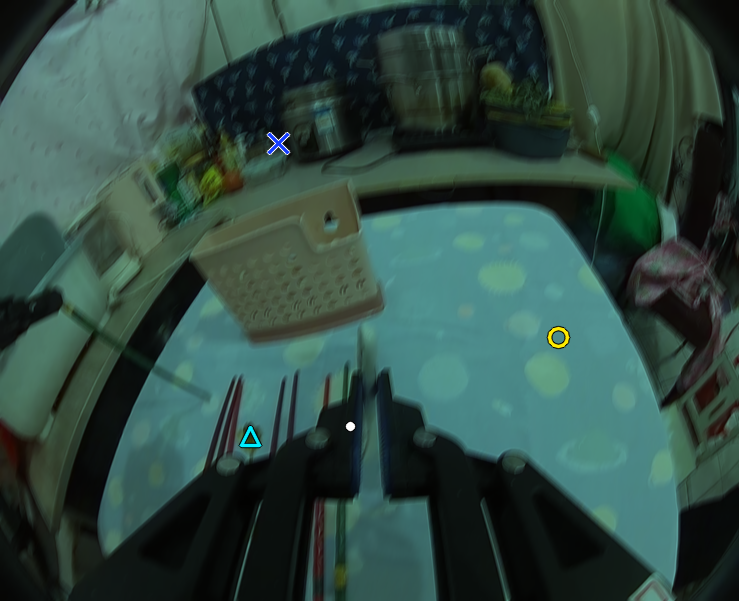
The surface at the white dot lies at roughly 0.08 m from the camera.
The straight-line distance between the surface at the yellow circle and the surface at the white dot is 0.26 m.
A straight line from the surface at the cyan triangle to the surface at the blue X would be 1.05 m long.
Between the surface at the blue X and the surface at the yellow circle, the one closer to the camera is the surface at the yellow circle.
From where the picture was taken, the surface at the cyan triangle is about 0.25 m away.
